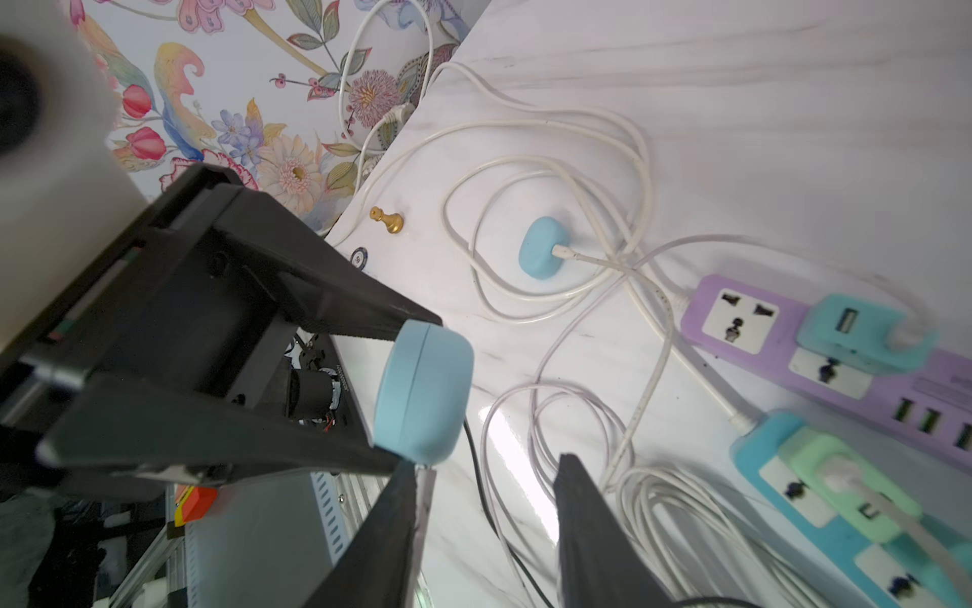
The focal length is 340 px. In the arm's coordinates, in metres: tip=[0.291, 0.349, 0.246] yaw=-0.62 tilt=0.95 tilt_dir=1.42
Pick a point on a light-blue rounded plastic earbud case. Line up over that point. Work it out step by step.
Light-blue rounded plastic earbud case: at (427, 381)
Going straight down, the gripper lands at: (619, 447)
Gap right in the picture ≈ -0.005 m
Gap up in the picture ≈ 0.026 m
Picture right, in the arm's axes = (cos(yaw), sin(yaw)) = (cos(-0.62), sin(-0.62)) = (0.814, -0.581)
Picture up, in the arm's axes = (-sin(yaw), cos(yaw)) = (0.581, 0.814)
Move = gap right × picture right + gap up × picture up = -0.005 × (0.814, -0.581) + 0.026 × (0.581, 0.814) = (0.011, 0.024) m
Goal = tip + move = (0.291, 0.349) + (0.011, 0.024) = (0.302, 0.373) m
Distance to move = √(0.011² + 0.024²) = 0.026 m
Already lined up (within 0.02 m)? 0.026 ≥ 0.02, so no
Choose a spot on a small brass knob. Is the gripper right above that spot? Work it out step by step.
Small brass knob: at (393, 220)
Going straight down, the gripper lands at: (619, 447)
Gap right in the picture ≈ -0.278 m
Gap up in the picture ≈ 0.274 m
Picture right, in the arm's axes = (cos(yaw), sin(yaw)) = (cos(-0.62), sin(-0.62)) = (0.814, -0.581)
Picture up, in the arm's axes = (-sin(yaw), cos(yaw)) = (0.581, 0.814)
Move = gap right × picture right + gap up × picture up = -0.278 × (0.814, -0.581) + 0.274 × (0.581, 0.814) = (-0.067, 0.385) m
Goal = tip + move = (0.291, 0.349) + (-0.067, 0.385) = (0.224, 0.734) m
Distance to move = √((-0.067)² + 0.385²) = 0.391 m
Lined up (within 0.02 m)? 0.391 ≥ 0.02, so no
